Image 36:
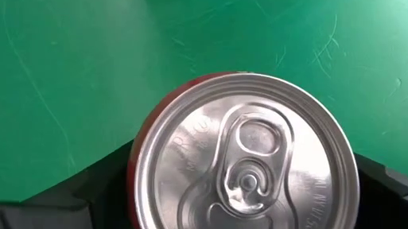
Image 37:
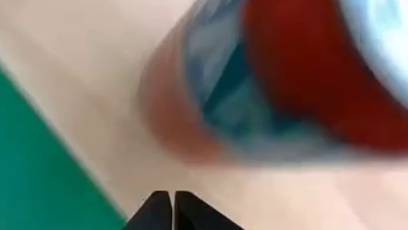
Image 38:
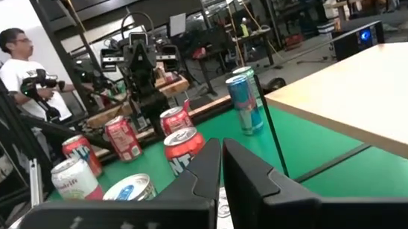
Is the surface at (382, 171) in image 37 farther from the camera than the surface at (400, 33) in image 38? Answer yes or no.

no

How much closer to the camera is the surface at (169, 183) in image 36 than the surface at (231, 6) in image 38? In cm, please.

398.2 centimeters

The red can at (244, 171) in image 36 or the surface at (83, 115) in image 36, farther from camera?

the surface at (83, 115) in image 36

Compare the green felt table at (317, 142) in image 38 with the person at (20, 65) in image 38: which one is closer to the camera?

the green felt table

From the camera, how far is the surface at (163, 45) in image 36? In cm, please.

19.7 centimeters

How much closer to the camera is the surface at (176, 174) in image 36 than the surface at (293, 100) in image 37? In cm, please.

2.2 centimeters

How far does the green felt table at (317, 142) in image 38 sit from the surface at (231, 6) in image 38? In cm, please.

409.5 centimeters

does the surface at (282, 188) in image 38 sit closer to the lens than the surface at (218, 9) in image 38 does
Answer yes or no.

yes

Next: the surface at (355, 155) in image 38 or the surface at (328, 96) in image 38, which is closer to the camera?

the surface at (328, 96) in image 38

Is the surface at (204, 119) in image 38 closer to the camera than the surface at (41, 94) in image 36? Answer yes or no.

no

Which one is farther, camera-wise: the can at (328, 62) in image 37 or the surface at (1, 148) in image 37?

the surface at (1, 148) in image 37

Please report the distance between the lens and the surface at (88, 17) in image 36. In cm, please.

19.9 centimeters

